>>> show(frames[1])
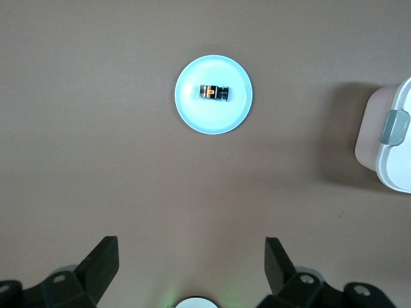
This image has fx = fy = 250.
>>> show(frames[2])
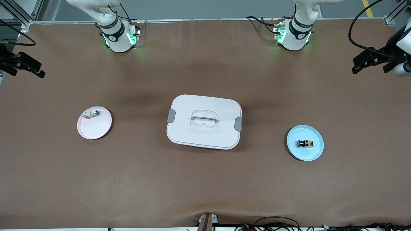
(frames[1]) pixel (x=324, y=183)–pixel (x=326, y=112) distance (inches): 7.2
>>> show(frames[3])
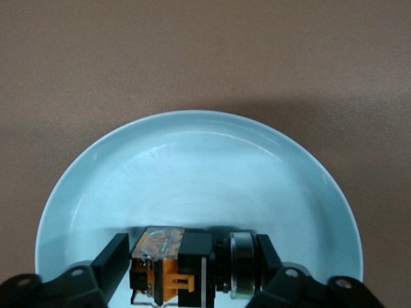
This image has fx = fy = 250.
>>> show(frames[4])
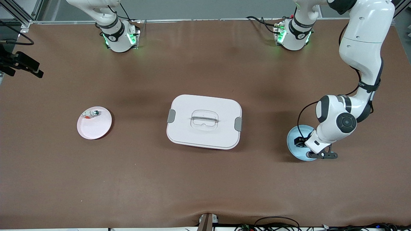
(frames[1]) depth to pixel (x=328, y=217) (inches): 26.0
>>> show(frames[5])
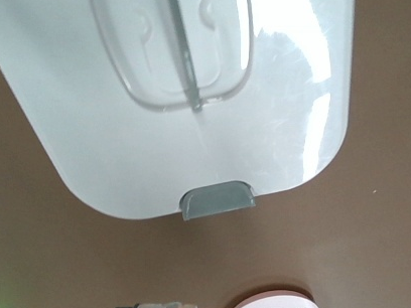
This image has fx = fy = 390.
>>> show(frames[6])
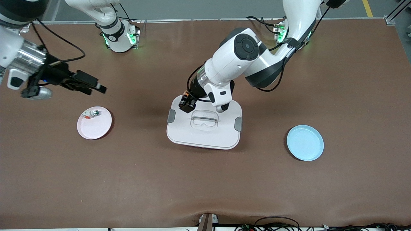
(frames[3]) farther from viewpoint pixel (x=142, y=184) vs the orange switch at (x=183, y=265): pixel (x=142, y=184)
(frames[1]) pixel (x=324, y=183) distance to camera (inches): 25.3
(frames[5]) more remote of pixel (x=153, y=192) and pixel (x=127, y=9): pixel (x=153, y=192)
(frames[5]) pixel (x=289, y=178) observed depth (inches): 13.4
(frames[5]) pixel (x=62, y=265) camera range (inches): 22.8
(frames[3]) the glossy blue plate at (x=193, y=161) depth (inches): 5.6
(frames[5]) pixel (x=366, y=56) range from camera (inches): 17.4
